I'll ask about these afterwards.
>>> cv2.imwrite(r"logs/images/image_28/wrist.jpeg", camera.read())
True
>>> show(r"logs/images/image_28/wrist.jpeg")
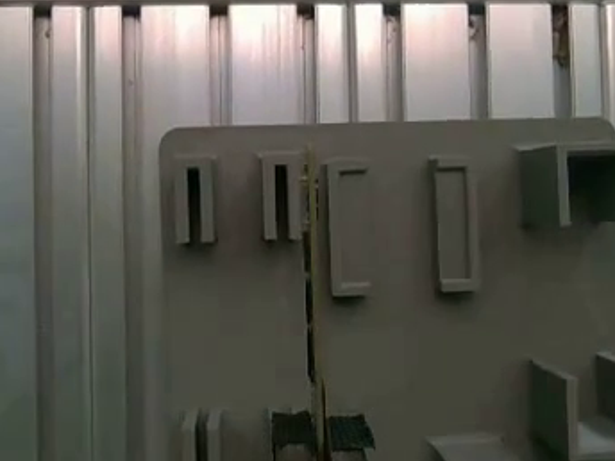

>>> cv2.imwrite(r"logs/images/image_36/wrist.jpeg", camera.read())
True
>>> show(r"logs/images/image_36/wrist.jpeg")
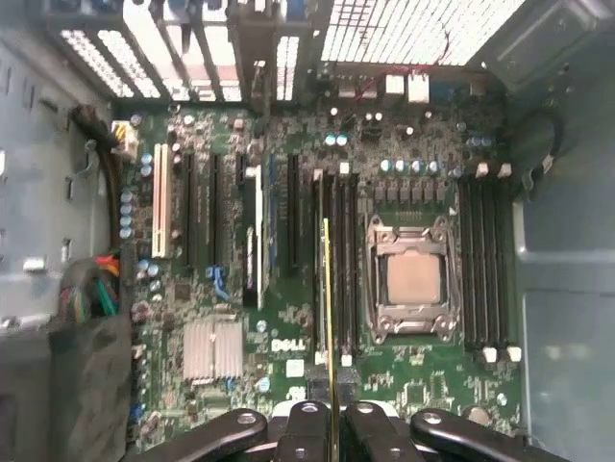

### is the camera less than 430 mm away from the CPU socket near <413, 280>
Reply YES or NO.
YES

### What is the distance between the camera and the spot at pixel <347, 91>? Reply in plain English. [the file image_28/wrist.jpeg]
Approximately 324 mm.

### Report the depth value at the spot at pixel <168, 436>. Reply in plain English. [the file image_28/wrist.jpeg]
It's about 317 mm away.

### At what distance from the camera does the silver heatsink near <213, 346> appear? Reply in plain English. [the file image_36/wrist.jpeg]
Around 287 mm.

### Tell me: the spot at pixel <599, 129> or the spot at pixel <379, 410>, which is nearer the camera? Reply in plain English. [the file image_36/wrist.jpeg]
Going with the spot at pixel <379, 410>.

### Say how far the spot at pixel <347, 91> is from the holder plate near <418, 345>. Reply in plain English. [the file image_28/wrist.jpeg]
About 119 mm.

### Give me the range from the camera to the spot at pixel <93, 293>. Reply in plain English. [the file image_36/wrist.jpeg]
Approximately 249 mm.

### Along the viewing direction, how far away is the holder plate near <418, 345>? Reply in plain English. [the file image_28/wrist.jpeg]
The camera is 324 mm from the holder plate near <418, 345>.

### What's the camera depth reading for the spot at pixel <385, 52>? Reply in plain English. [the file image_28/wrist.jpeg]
About 326 mm.

